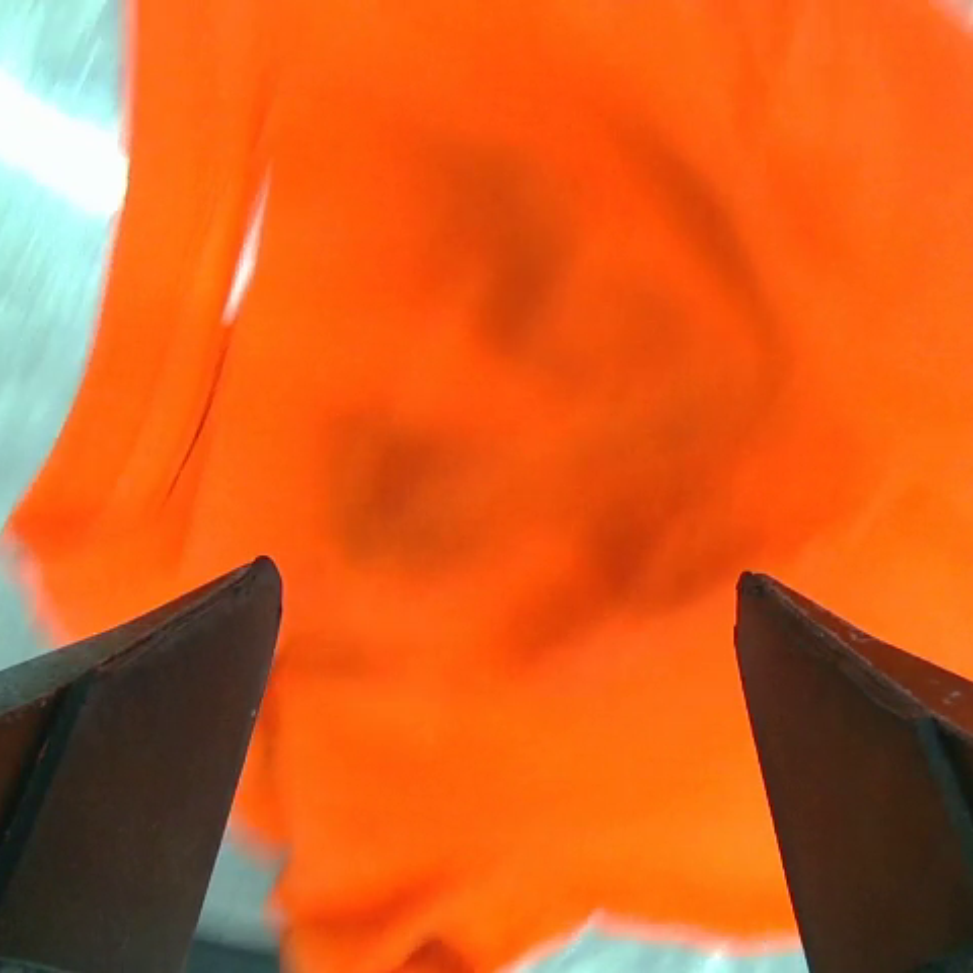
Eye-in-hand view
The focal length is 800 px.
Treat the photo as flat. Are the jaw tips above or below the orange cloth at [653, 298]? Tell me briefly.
In the photo, the jaw tips are below the orange cloth at [653, 298].
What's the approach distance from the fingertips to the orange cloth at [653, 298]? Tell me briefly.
The gripper's remaining advance to be level with the orange cloth at [653, 298] is 8.0 cm.
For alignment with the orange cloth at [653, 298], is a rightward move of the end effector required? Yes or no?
yes
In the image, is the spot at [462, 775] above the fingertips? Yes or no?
No.
